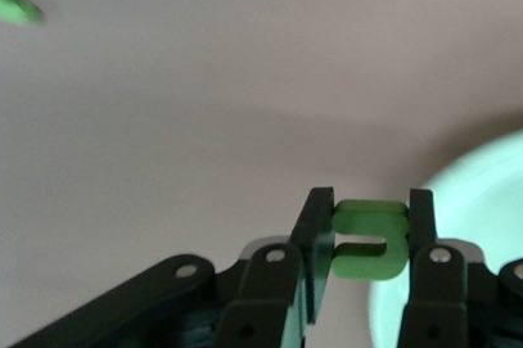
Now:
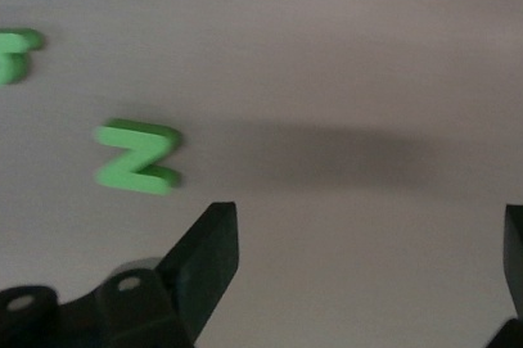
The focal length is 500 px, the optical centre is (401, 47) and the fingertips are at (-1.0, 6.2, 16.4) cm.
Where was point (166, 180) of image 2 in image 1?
[25, 12]
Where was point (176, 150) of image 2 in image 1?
out of view
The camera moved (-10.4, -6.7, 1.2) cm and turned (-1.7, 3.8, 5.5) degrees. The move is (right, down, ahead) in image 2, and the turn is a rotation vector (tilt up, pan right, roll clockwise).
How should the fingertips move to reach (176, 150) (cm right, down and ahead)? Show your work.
Match in image 1: out of view, so can't triangulate
Depth ≈ 22.5 cm
Right of the camera = (x − centre x) × depth ÷ focal length = (176 − 401) × 22.5 ÷ 500 = -10.1 cm
Down from the camera = (y − centre y) × depth ÷ focal length = (150 − 47) × 22.5 ÷ 500 = 4.6 cm
Offset = (right, down, depth) − fingertips = (-10.1, 4.6, 22.5) − (-1.0, 6.2, 16.4) = (-9.1, -1.6, 6.1) cm
Between the fingers? no
